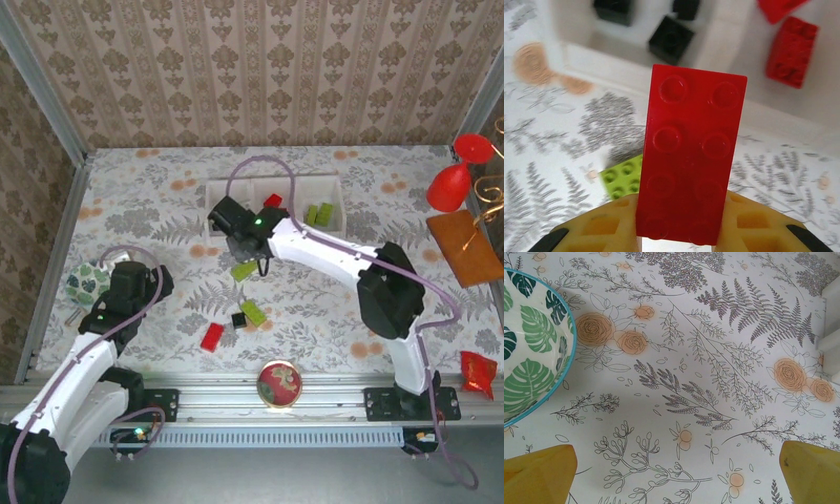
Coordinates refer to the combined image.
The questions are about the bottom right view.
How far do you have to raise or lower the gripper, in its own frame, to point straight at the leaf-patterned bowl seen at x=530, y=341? up by 24 mm
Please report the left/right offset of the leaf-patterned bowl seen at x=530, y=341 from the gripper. left by 126 mm
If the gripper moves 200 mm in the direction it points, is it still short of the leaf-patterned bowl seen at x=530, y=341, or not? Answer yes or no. no
